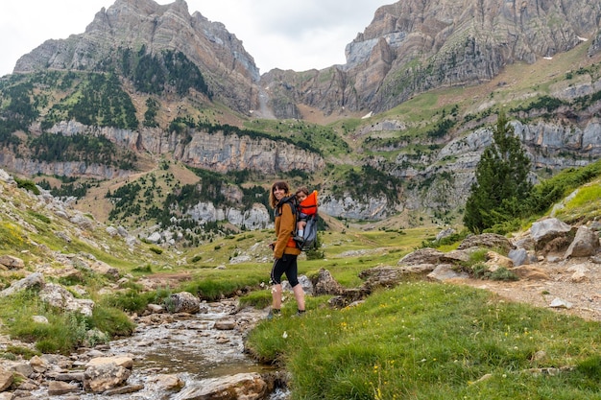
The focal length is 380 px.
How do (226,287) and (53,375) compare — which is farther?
(226,287)

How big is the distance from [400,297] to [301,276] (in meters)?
23.2

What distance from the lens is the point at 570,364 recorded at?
19.8 feet

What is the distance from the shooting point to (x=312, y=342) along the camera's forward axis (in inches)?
399

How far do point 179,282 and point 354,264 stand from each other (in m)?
24.2

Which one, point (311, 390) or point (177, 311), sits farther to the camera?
point (177, 311)

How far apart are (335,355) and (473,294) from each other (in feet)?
17.0

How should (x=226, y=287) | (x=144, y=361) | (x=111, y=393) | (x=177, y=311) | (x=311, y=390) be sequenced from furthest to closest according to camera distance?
(x=226, y=287), (x=177, y=311), (x=144, y=361), (x=111, y=393), (x=311, y=390)

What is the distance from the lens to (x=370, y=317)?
11828mm

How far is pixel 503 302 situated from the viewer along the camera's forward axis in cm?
973

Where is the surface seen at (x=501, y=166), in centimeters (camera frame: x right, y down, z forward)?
(2272, -380, 4244)

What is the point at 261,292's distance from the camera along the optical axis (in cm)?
3000

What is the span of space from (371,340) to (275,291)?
565 centimetres

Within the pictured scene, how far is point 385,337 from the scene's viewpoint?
8945 mm

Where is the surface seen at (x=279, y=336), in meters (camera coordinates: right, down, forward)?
(-0.69, 4.58, 12.61)

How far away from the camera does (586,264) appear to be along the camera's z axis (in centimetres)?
1359

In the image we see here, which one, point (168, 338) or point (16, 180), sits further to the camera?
point (16, 180)

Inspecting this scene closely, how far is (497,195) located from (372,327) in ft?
125

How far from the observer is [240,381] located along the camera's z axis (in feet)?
31.2

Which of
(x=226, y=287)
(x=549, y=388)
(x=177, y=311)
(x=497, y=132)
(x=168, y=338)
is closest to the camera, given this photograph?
(x=549, y=388)

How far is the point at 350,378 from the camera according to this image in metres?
7.39

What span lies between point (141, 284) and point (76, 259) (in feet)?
17.9

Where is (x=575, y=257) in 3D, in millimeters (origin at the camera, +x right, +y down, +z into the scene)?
(10737, 2249, 14664)
